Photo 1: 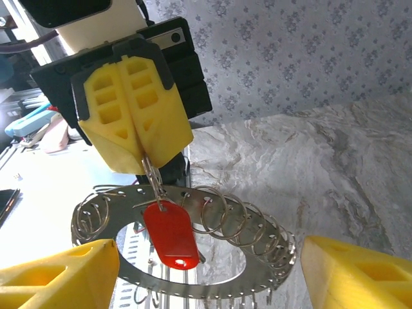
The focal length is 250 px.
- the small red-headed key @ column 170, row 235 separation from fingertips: 38 mm.
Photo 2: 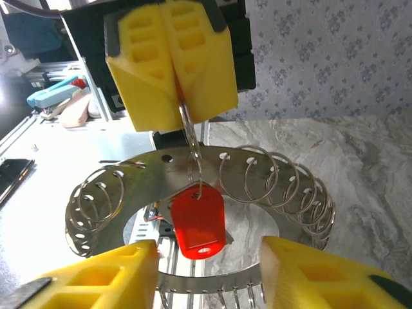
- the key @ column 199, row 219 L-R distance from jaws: 4 mm to the left.
